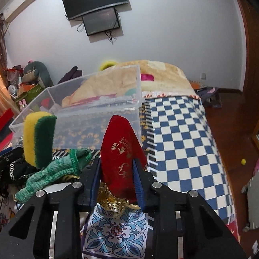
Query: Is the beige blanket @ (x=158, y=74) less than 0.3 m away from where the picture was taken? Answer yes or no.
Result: no
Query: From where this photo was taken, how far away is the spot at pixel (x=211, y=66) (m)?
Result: 1.278 m
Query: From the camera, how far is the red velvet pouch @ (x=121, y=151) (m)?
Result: 0.104 m
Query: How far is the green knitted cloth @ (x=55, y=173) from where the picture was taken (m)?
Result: 0.108 m
